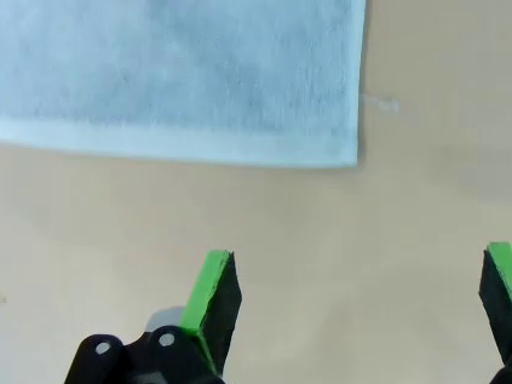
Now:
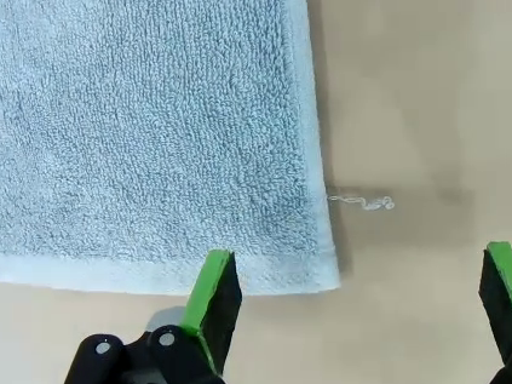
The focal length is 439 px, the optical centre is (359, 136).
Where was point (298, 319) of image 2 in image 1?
[321, 192]
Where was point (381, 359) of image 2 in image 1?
[375, 240]
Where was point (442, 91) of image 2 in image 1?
[434, 40]
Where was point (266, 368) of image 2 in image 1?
[287, 241]
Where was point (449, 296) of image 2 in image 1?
[428, 187]
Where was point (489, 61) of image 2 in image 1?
[463, 27]
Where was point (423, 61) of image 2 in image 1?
[425, 21]
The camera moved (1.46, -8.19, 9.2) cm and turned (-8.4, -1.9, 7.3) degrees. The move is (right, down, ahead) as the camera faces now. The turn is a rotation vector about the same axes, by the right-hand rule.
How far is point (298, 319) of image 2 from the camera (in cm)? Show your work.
Match in image 1: (321, 192)
Lens distortion: too large to triangulate
Depth by eye ≈ 17.7 cm
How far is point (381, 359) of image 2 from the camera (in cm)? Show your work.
Match in image 1: (375, 240)
Lens distortion: too large to triangulate
Depth by eye ≈ 18.9 cm
